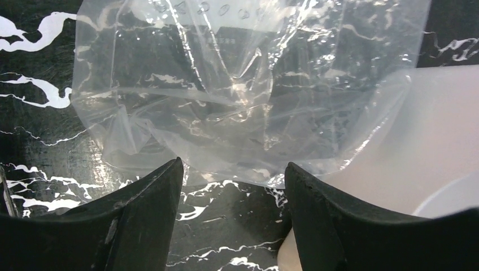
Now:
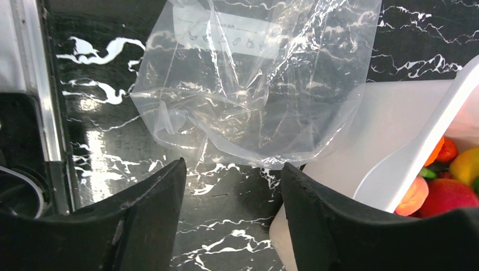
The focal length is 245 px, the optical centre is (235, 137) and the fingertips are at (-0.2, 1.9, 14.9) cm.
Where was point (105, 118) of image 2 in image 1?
[48, 128]
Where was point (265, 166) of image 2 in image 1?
[270, 186]
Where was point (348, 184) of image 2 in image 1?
[389, 203]
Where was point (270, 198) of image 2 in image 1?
[278, 218]
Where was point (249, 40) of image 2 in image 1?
[241, 7]
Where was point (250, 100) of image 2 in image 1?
[249, 97]
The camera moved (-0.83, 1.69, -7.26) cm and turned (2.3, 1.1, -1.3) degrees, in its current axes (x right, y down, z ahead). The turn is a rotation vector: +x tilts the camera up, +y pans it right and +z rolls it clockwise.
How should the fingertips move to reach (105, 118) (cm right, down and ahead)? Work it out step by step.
Match in image 1: (48, 128)
Lens distortion: small
Without the rotation = (48, 128) rotated by (-2.3, -1.1, 1.3) degrees = (41, 133)
Shift in x = 41 - 105 = -64 px
Pixels from centre = 41 - 235 = -194 px
Depth = (focal length * move right - pixels from centre * move ahead) / shift = (245 * (-0.83) - (-194) * (-7.26)) / (-64) = (-203.35 - 1408.44) / (-64) = -1611.79 / (-64) = 25.2 cm
Right of the camera = (x - centre x) * depth / focal length = (105 - 235) * 25.2 / 245 = -13.4 cm
Down from the camera = (y - centre y) * depth / focal length = (118 - 137) * 25.2 / 245 = -2.0 cm
Offset = (right, down, depth) - fingertips = (-13.4, -2.0, 25.2) - (-0.2, 1.9, 14.9) = (-13.2, -3.9, 10.3) cm
If I closed now, would that point be between the fingertips? no
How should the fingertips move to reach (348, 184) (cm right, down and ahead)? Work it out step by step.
Match in image 1: (389, 203)
Lens distortion: small
Without the rotation = (389, 203) rotated by (-2.3, -1.1, 1.3) degrees = (383, 216)
Shift in x = 383 - 348 = 35 px
Pixels from centre = 383 - 235 = 148 px
Depth = (focal length * move right - pixels from centre * move ahead) / shift = (245 * (-0.83) - 148 * (-7.26)) / 35 = (-203.35 - (-1074.48)) / 35 = 871.13 / 35 = 24.9 cm
Right of the camera = (x - centre x) * depth / focal length = (348 - 235) * 24.9 / 245 = 11.5 cm
Down from the camera = (y - centre y) * depth / focal length = (184 - 137) * 24.9 / 245 = 4.8 cm
Offset = (right, down, depth) - fingertips = (11.5, 4.8, 24.9) - (-0.2, 1.9, 14.9) = (11.7, 2.9, 10.0) cm
If I closed now, would that point be between the fingertips? no
